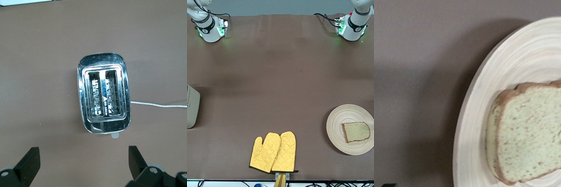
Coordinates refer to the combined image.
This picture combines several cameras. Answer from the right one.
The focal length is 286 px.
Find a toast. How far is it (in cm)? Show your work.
Position in the image: (537, 129)
Opposite edges: (528, 82), (540, 177)
Span in pixels = sqrt((540 - 528)^2 + (177 - 82)^2) = 96 px
Real span ≈ 11.3 cm
Depth = focal length * real span / span in pixels = 286 * 11.3 / 96 = 33.7 cm
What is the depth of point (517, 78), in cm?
32.1
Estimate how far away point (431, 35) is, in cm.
28.2
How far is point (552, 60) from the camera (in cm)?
35.3
